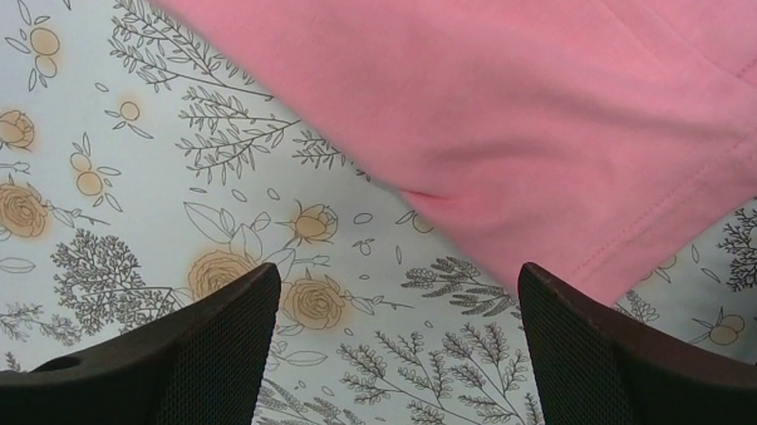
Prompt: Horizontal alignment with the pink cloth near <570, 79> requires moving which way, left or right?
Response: right

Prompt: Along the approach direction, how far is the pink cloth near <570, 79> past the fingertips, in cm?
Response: 7.0

